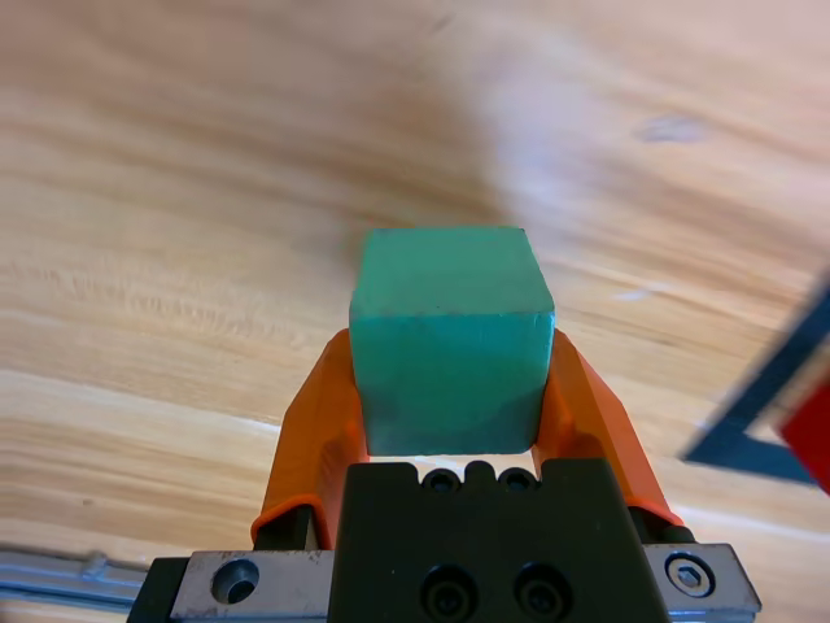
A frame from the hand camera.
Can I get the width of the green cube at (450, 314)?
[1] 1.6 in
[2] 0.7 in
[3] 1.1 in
[1]
